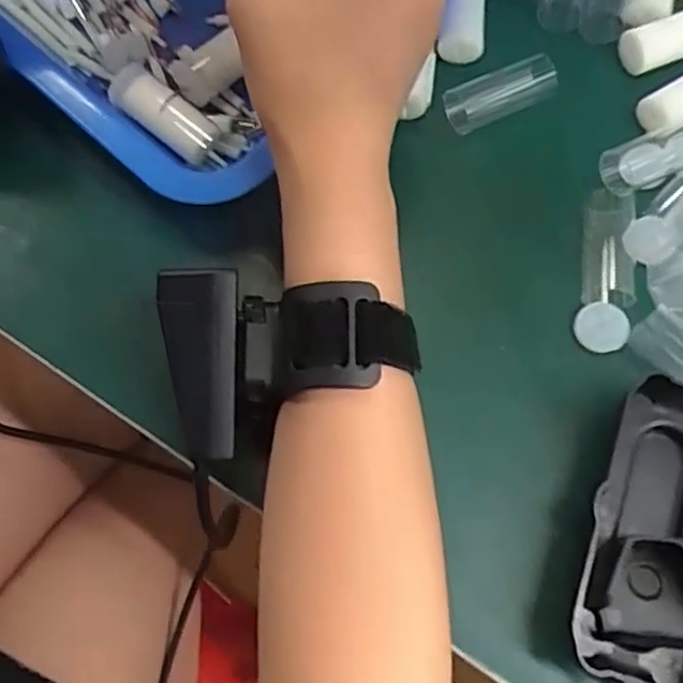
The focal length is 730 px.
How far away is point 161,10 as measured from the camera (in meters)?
0.345

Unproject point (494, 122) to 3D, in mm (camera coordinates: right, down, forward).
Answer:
(72, -102, 343)

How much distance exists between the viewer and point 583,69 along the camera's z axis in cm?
35.8

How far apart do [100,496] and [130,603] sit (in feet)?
0.242

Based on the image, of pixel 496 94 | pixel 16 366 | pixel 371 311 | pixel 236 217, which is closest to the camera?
pixel 371 311

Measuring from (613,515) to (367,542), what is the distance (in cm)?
9.8

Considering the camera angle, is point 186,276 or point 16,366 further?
point 16,366

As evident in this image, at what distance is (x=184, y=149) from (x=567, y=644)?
0.250m

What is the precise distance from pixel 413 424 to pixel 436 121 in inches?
6.45

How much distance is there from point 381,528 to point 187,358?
92 millimetres

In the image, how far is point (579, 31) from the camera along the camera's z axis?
1.176 ft

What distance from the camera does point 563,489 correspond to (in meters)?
0.284

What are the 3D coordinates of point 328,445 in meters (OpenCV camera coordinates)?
(-0.004, 0.035, 0.245)

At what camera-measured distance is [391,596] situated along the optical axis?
10.09 inches

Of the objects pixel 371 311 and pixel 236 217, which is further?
pixel 236 217

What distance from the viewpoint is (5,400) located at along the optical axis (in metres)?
0.420

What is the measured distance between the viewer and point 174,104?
31.4 cm

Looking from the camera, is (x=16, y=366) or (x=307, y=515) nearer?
(x=307, y=515)

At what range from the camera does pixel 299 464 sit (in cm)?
24.7

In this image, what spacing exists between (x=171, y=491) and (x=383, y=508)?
24.8 centimetres

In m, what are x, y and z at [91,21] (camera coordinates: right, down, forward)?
(-0.118, -0.151, 0.340)

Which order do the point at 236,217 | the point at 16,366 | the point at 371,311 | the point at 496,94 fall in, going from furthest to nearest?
the point at 16,366 → the point at 496,94 → the point at 236,217 → the point at 371,311

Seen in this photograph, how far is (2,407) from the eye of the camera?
42.4 centimetres
